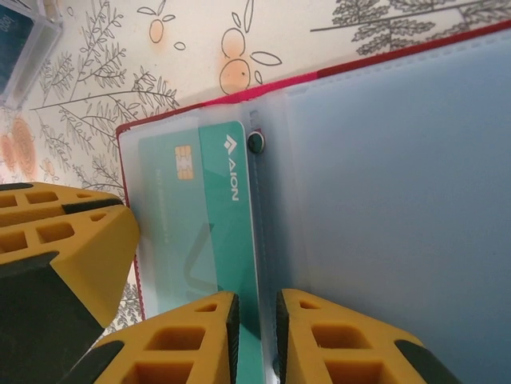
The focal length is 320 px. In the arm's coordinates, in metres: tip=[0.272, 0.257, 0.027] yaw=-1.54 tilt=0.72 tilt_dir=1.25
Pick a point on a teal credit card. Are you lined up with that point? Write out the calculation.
Teal credit card: pixel (197, 215)
Where the gripper would land if lowered vertically: (258, 306)
Error right in the picture ≈ -0.025 m
Error up in the picture ≈ 0.023 m
Picture right, in the arm's axes = (cos(yaw), sin(yaw)) = (cos(-1.54), sin(-1.54)) = (0.031, -1.000)
Picture up, in the arm's axes = (-sin(yaw), cos(yaw)) = (1.000, 0.031)
Move = error right * picture right + error up * picture up = -0.025 * (0.031, -1.000) + 0.023 * (1.000, 0.031) = (0.022, 0.026) m
Goal = tip + move = (0.272, 0.257) + (0.022, 0.026) = (0.294, 0.283) m
Length of the move = sqrt(0.022^2 + 0.026^2) = 0.034 m
Lined up (within 0.02 m)? 0.034 >= 0.02, so no
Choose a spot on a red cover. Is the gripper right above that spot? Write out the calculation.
Red cover: pixel (254, 92)
Where the gripper would land if lowered vertically: (258, 306)
Error right in the picture ≈ -0.011 m
Error up in the picture ≈ 0.061 m
Picture right, in the arm's axes = (cos(yaw), sin(yaw)) = (cos(-1.54), sin(-1.54)) = (0.031, -1.000)
Picture up, in the arm's axes = (-sin(yaw), cos(yaw)) = (1.000, 0.031)
Move = error right * picture right + error up * picture up = -0.011 * (0.031, -1.000) + 0.061 * (1.000, 0.031) = (0.061, 0.013) m
Goal = tip + move = (0.272, 0.257) + (0.061, 0.013) = (0.333, 0.270) m
Length of the move = sqrt(0.061^2 + 0.013^2) = 0.062 m
Lined up (within 0.02 m)? 0.062 >= 0.02, so no
